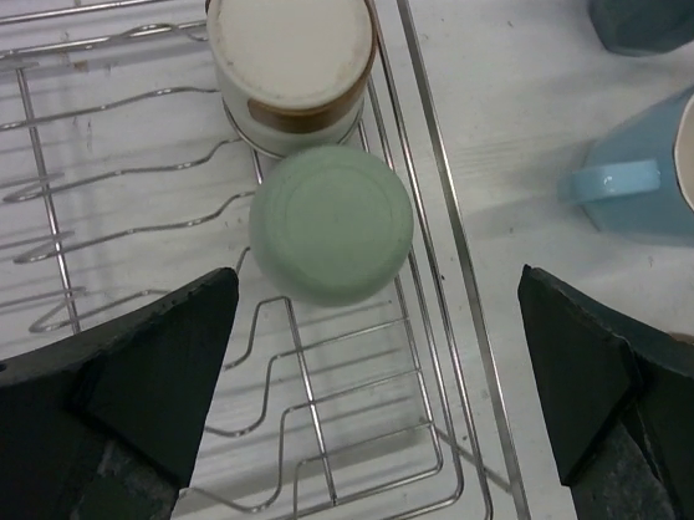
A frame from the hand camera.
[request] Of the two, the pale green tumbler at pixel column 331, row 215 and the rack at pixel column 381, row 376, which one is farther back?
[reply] The rack is more distant.
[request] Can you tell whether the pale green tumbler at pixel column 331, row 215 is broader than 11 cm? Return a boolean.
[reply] false
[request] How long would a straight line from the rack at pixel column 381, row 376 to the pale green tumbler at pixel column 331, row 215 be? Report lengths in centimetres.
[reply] Best guess: 16.1 cm.
